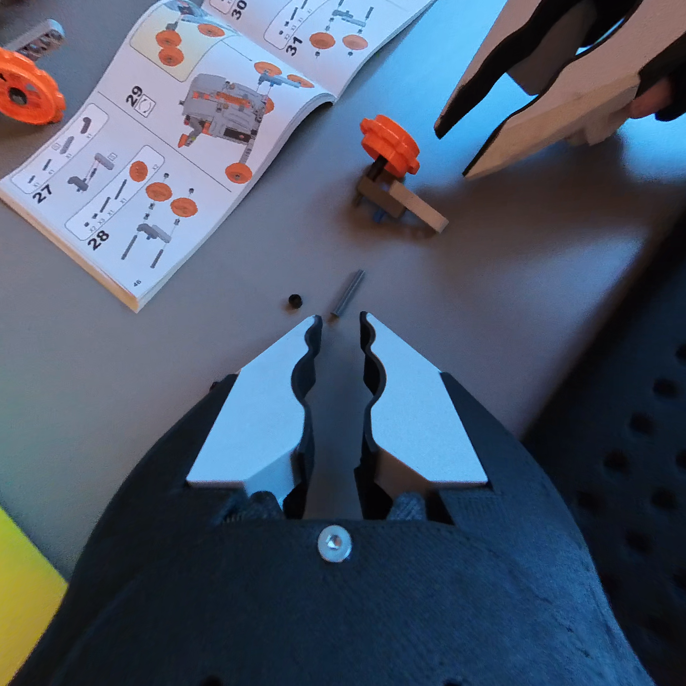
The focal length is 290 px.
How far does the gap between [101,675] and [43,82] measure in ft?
0.90

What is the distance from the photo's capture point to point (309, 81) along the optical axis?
0.18 meters

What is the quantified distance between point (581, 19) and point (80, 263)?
0.29 meters

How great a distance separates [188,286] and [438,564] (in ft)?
0.57

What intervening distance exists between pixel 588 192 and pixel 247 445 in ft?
0.77

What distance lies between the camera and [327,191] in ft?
0.58

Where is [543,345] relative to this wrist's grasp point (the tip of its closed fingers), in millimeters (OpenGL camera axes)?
(112, -16, -6)

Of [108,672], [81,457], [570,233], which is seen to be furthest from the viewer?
[570,233]

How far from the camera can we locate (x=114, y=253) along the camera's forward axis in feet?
0.55

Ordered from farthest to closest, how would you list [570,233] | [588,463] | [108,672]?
[570,233], [588,463], [108,672]

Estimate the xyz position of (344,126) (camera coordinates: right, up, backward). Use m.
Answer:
(0.001, 0.140, -0.187)

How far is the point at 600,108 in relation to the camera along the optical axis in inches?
4.62

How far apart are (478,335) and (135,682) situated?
16.8 cm

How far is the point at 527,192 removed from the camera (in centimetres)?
17.7

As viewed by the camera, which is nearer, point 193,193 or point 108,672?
point 108,672

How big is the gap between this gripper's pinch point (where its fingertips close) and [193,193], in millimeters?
121

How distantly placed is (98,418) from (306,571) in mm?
165

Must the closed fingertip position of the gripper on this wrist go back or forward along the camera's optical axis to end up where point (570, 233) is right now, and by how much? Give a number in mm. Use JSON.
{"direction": "forward", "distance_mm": 19}

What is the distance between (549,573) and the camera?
0.05 metres

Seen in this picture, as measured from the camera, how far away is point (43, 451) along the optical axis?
151 millimetres

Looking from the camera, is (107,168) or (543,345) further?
(107,168)

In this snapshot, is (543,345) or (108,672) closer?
(108,672)

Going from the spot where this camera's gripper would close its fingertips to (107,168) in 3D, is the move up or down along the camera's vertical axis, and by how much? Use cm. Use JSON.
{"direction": "up", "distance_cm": 9.4}

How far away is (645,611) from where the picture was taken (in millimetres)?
117

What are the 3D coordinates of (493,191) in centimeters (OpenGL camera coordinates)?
(9.2, 9.3, -17.7)

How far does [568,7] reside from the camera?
0.13 meters

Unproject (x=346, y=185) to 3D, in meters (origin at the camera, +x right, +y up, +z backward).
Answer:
(0.002, 0.098, -0.179)
